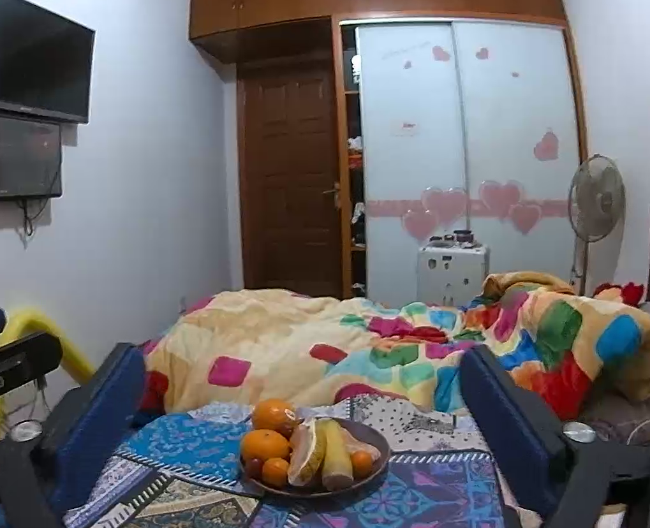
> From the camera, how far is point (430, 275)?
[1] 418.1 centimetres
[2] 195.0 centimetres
2
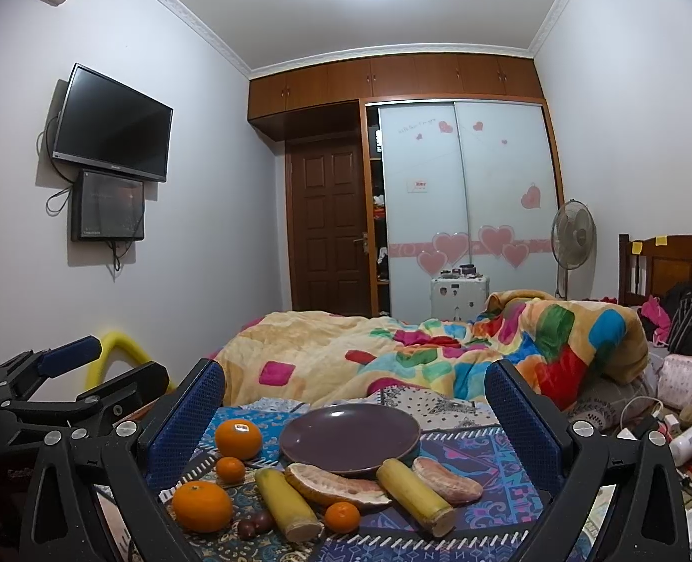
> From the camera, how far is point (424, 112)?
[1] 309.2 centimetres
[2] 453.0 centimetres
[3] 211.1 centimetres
3
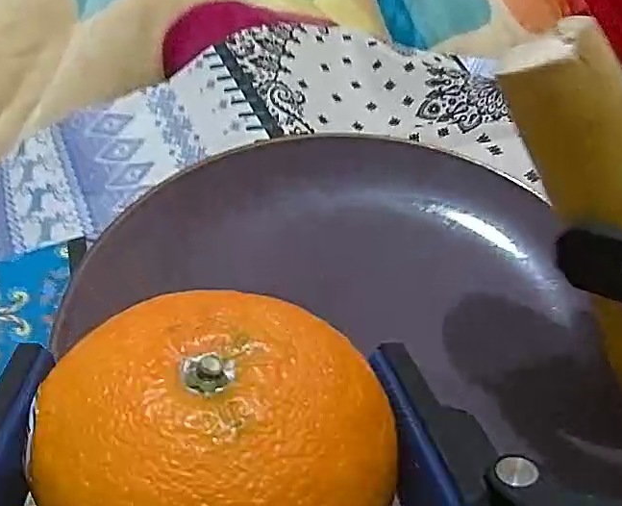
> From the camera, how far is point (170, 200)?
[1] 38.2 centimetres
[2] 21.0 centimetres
2
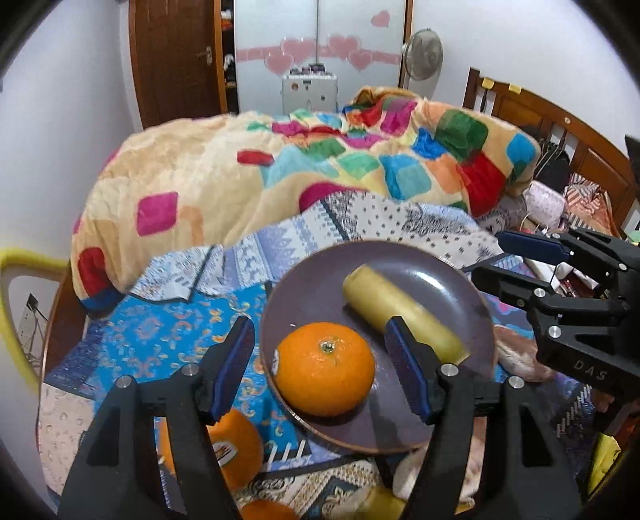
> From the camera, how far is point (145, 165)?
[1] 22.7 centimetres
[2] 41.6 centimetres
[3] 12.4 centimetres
2
